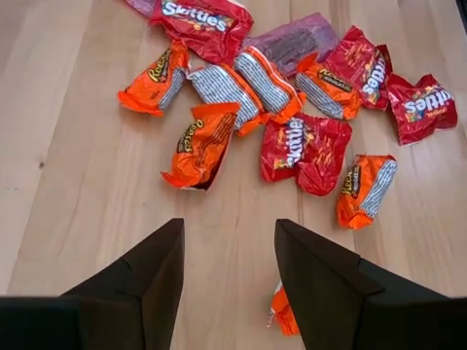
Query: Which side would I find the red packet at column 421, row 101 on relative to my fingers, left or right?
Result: right
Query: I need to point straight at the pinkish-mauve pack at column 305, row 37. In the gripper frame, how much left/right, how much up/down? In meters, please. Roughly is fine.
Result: right 0.09 meters / up 0.08 meters
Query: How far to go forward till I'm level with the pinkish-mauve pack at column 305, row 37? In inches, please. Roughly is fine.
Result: 10 inches
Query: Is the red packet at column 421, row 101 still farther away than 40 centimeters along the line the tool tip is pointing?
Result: no
